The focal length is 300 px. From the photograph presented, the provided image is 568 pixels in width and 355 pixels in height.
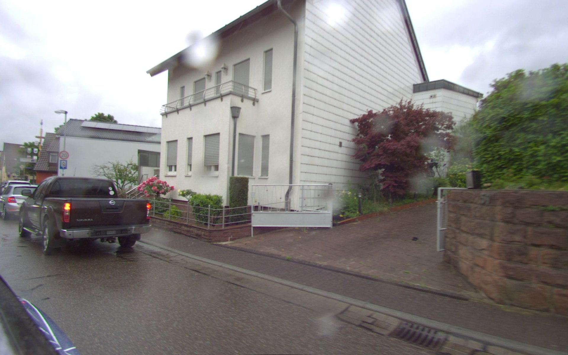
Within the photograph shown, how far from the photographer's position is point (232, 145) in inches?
390

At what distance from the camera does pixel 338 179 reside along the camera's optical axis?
35.1 feet

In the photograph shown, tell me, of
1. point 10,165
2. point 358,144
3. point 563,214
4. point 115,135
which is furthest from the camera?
point 10,165

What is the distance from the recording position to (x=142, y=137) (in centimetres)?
2936

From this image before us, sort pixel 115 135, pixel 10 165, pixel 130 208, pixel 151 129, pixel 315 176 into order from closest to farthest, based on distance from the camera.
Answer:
pixel 130 208 → pixel 315 176 → pixel 115 135 → pixel 151 129 → pixel 10 165

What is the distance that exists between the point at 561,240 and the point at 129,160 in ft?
98.0

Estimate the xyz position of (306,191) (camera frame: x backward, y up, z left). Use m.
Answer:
(-9.22, -0.45, -0.83)

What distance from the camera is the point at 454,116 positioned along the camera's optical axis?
976cm

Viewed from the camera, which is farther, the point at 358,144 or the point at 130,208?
the point at 358,144

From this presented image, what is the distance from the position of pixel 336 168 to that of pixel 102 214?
7.30 meters

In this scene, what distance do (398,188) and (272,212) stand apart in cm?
474

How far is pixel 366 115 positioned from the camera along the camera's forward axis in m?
11.4

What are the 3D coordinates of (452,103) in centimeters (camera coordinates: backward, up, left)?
(-1515, 362, -887)

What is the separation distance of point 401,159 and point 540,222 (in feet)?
21.1

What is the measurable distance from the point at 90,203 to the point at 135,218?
974 millimetres

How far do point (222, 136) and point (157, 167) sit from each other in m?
7.32

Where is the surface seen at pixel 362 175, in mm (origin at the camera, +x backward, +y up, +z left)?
(-11977, 40, -3372)

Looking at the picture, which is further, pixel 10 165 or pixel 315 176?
pixel 10 165

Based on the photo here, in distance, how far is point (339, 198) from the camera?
9.27m

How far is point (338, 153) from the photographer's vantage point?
10673mm

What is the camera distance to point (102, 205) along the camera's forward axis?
245 inches

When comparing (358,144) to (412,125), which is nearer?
(412,125)

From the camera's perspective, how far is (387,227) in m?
8.08
